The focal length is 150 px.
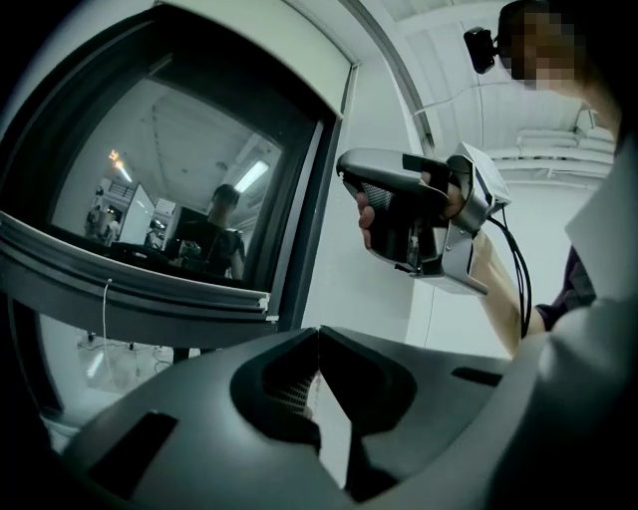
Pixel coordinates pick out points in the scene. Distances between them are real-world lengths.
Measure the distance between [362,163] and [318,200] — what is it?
28.0 centimetres

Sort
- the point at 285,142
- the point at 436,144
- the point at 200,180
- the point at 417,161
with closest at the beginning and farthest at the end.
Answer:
the point at 417,161 < the point at 200,180 < the point at 285,142 < the point at 436,144

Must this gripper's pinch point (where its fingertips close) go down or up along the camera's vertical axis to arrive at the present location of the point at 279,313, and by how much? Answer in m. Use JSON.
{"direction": "down", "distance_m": 0.099}

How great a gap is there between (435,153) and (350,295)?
194.2 centimetres

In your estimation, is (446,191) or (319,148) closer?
(446,191)

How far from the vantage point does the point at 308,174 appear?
40.8 centimetres

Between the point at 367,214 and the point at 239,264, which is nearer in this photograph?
the point at 367,214

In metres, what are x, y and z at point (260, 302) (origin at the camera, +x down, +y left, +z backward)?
(0.111, 0.135, -0.328)

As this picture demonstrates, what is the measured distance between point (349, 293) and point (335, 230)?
156 mm

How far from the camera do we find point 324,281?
13.96 inches

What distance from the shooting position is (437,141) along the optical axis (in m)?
1.119

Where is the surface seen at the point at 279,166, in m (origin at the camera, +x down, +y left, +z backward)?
(-0.238, 0.107, -0.366)

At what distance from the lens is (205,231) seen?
0.871 ft

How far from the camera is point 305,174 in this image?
40.1 centimetres

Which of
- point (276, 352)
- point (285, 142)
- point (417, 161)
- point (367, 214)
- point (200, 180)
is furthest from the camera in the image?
point (285, 142)

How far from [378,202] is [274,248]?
271 mm

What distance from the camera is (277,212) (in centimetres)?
36.5

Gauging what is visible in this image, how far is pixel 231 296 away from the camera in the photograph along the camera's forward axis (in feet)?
0.940

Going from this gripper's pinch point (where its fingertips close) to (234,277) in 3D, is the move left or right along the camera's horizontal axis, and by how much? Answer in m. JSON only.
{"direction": "left", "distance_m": 0.193}

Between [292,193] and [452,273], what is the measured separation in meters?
0.377

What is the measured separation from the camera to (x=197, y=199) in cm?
24.7

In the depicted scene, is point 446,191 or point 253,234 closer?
point 446,191

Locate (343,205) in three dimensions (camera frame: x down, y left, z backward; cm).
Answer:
(-12.4, -6.1, -36.7)

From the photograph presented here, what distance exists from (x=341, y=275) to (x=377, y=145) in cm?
35.2

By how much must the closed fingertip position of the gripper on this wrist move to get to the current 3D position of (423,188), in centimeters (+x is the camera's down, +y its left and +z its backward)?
(-11.1, -8.3, -0.1)

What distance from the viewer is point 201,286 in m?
0.248

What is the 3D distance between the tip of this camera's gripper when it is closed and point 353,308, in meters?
0.196
